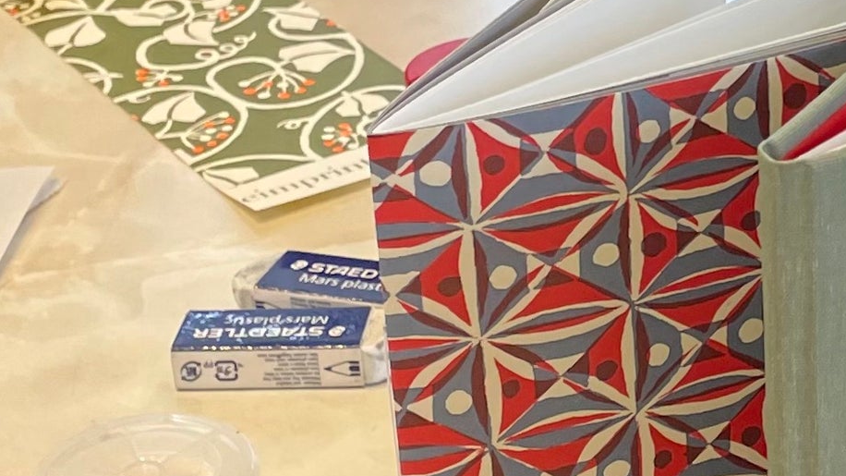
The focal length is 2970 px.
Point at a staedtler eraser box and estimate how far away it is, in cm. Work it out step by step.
Position in the image: (278, 349)
Opposite edges: (173, 351), (381, 347)
Apparent size = √((381 - 173)² + (351 - 347)²) = 208 px
Physical size ≈ 5.9 cm
Depth = focal length × physical size / apparent size = 2970 × 5.9 / 208 = 84.2 cm
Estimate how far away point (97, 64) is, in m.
1.01
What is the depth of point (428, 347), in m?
0.66
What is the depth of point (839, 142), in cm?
61.7
